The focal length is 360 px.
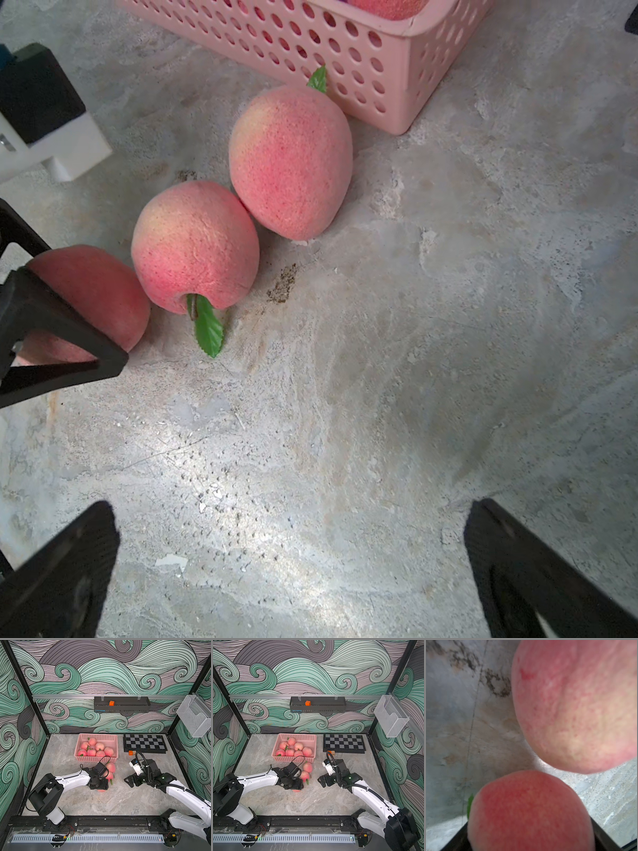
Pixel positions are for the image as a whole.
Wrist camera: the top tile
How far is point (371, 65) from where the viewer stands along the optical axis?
0.199m

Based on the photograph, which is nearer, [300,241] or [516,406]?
[516,406]

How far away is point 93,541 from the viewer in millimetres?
82

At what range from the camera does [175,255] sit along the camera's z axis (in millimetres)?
182

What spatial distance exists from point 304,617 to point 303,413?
0.334ft

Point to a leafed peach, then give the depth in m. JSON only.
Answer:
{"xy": [195, 243], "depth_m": 0.183}

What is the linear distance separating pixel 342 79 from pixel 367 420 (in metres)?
0.194

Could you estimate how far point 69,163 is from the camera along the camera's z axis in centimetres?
17.1

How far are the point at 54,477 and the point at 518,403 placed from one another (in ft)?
0.986

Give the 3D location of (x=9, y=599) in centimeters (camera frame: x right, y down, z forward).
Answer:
(-5.7, 4.8, 6.0)

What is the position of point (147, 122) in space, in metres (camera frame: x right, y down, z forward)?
(-0.147, -0.157, 0.291)

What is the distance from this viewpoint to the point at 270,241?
24.4 cm

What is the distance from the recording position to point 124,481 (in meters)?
0.227

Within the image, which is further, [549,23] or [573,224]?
[549,23]

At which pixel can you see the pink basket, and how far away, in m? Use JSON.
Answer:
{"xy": [383, 114], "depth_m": 0.229}

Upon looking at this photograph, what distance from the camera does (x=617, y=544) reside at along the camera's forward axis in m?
0.186

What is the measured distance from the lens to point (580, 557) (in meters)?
0.187

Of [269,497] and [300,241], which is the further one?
[300,241]

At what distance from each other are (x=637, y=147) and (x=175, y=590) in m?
0.358

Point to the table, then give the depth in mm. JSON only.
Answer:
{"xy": [540, 331], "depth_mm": 207}
